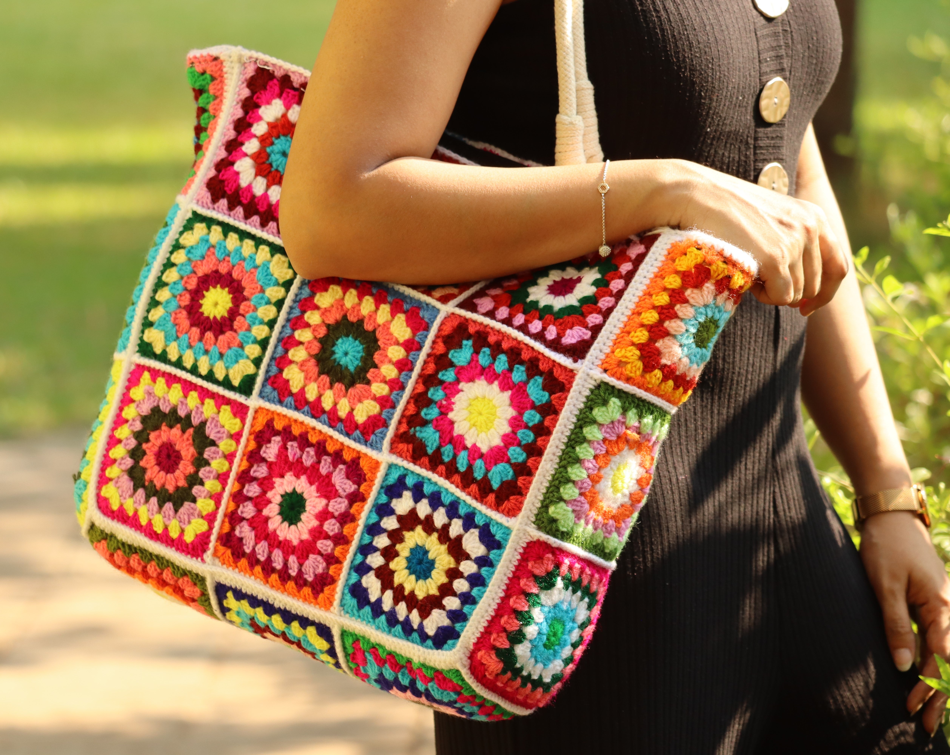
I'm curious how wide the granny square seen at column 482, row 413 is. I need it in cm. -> 9.8 cm
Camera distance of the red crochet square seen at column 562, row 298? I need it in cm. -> 107.4 cm
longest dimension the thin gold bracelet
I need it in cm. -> 6.1 cm
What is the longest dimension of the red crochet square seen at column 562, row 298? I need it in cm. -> 13.3 cm
